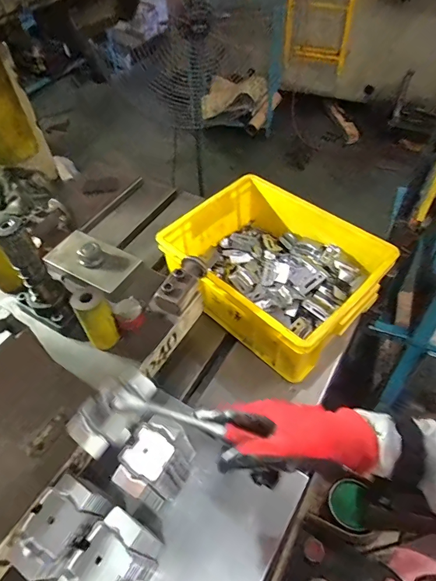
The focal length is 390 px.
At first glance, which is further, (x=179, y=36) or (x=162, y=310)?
(x=179, y=36)

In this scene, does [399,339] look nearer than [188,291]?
No

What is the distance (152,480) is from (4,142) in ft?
1.25

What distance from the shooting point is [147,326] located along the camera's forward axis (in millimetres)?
562

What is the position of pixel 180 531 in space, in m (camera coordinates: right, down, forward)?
(-0.050, 0.317, 0.526)

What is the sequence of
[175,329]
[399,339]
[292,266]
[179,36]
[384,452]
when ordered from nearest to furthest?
[384,452] < [175,329] < [292,266] < [399,339] < [179,36]

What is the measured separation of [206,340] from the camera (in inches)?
27.05

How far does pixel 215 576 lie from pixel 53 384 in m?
0.32

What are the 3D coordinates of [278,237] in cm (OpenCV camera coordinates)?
(12.7, -11.2, 81.9)

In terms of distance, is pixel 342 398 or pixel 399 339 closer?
pixel 399 339

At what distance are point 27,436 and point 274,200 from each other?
58.9cm

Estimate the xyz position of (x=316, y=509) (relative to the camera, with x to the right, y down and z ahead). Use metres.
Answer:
(0.154, 0.341, 0.628)

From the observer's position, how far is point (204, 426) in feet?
1.31

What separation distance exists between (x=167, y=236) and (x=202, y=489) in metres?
0.41

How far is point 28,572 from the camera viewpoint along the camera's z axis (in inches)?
15.29

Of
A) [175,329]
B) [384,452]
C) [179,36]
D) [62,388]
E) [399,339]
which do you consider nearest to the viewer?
[384,452]

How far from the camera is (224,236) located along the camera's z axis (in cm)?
82.3

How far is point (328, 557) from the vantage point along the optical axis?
0.61 m

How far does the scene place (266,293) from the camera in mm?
660

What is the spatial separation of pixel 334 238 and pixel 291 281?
0.14m

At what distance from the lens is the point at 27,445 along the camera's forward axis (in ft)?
1.56

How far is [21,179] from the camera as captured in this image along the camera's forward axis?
87.4 cm

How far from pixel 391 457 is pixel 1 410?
0.44 metres
